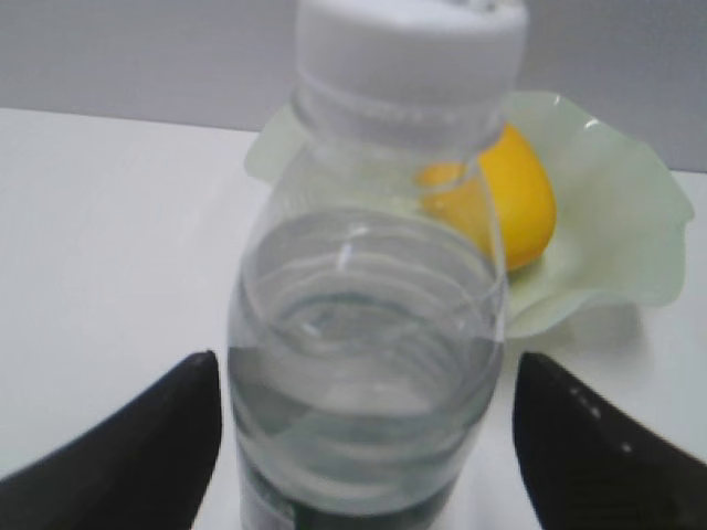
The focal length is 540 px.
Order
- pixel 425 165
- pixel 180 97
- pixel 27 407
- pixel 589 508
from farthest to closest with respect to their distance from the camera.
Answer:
1. pixel 180 97
2. pixel 425 165
3. pixel 27 407
4. pixel 589 508

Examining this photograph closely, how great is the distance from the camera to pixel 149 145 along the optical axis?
356 millimetres

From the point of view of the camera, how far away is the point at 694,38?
0.319 metres

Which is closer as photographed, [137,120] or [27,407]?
[27,407]

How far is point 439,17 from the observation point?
11.81 inches

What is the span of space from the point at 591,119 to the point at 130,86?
0.968ft

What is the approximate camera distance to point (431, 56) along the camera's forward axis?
1.016 ft

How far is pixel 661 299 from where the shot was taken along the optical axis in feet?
0.699

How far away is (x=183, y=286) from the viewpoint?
25.8 centimetres

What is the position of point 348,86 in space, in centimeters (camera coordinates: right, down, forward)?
(-0.3, -9.1, 30.9)

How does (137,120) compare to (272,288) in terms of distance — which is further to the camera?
(137,120)

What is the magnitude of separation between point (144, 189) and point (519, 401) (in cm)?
26.3

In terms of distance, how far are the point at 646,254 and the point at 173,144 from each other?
0.283m

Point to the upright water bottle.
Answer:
(370, 331)

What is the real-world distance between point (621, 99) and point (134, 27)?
30.8 cm

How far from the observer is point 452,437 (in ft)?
0.672

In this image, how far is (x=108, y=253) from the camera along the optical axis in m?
0.272

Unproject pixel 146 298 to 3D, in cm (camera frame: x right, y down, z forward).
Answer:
(-9.5, 2.4, 25.0)
